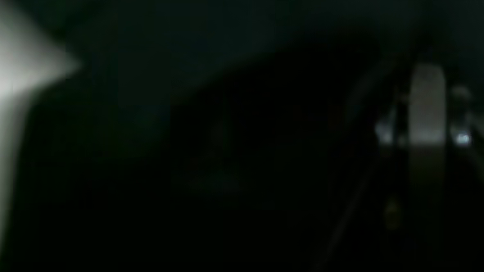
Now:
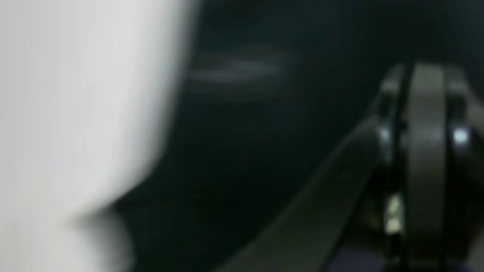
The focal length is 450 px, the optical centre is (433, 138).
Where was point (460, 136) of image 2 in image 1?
on the gripper
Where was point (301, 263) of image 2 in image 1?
on the gripper
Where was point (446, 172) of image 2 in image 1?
on the gripper
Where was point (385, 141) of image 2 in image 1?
on the gripper
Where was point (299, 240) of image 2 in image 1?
on the gripper
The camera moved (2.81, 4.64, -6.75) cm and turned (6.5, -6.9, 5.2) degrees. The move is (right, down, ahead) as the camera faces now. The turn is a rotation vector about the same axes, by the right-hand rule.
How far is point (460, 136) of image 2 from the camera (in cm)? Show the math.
Match in image 1: it moves with the camera, so can't triangulate
Depth: about 9.4 cm
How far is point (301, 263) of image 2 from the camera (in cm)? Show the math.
Match in image 1: it moves with the camera, so can't triangulate
Depth: about 6.4 cm
